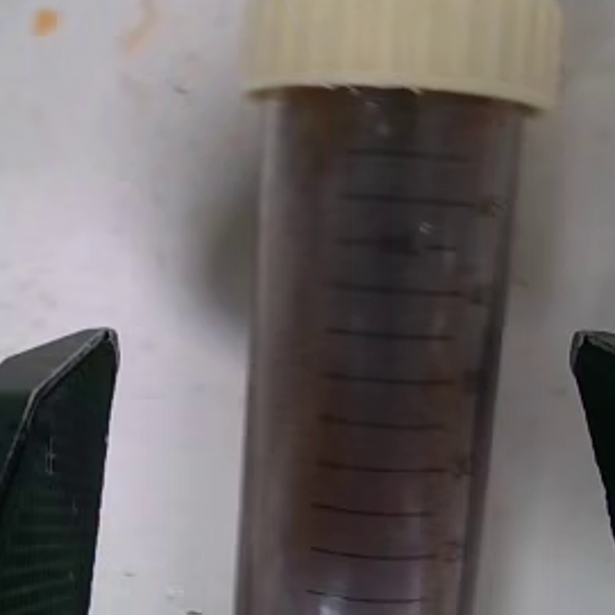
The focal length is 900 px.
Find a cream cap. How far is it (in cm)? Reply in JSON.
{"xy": [343, 23], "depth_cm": 8.7}
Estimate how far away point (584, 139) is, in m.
0.11
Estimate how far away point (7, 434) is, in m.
0.07
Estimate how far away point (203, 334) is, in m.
0.12
